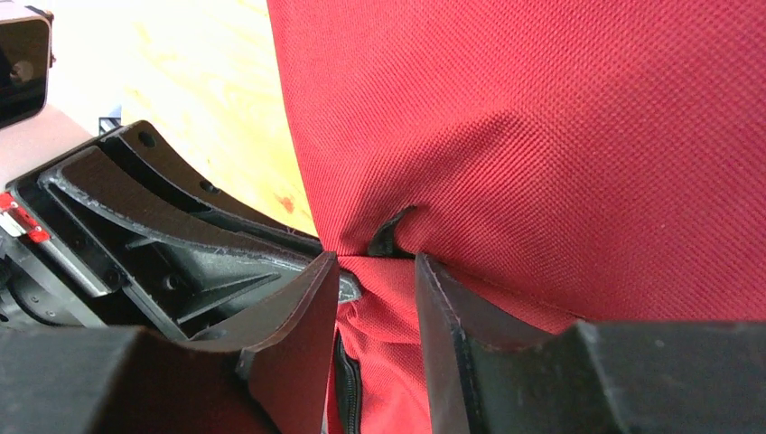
What horizontal direction, left or right, takes the black zipper at (347, 365) to the red edge fabric at (554, 119) in this picture?
Options: right | left
Answer: right
Taking the black zipper at (347, 365) as the reference, is the red edge fabric at (554, 119) closer or farther from the camera's point of view?
Options: closer | farther
Answer: closer
To place the red edge fabric at (554, 119) at the black zipper at (347, 365), would a person move it down or up in the picture?
Options: down | up
Answer: down
